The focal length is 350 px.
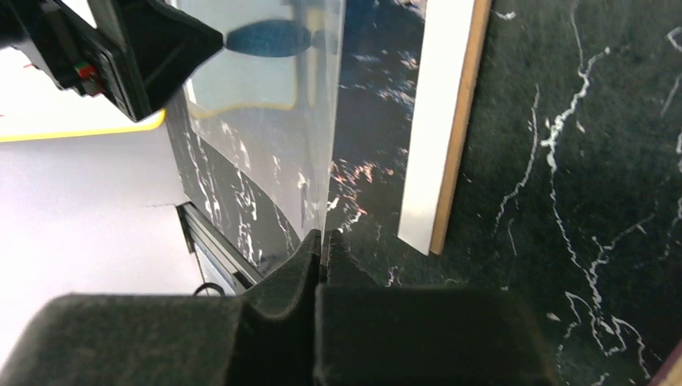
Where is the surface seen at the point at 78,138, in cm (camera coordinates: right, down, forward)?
(-36.3, -8.0, 47.6)

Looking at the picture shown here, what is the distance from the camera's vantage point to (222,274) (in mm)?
513

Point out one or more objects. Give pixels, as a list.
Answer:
- clear sheet [265,145]

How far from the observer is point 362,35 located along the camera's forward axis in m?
0.141

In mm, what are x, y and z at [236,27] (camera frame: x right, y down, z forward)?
(-69, -111, 227)

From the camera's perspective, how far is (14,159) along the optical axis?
1.455ft

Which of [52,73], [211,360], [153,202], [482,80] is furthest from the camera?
[153,202]

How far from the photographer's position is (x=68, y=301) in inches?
1.32

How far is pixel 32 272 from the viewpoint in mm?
496

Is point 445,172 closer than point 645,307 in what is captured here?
No

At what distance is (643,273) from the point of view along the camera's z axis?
0.305 feet

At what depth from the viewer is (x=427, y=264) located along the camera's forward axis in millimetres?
158

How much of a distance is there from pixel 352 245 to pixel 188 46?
0.156 m

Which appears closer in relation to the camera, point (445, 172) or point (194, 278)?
point (445, 172)

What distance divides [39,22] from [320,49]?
0.425 feet

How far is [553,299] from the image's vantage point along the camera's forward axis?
11.6 centimetres

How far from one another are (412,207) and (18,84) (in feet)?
1.493

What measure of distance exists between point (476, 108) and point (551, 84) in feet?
0.078
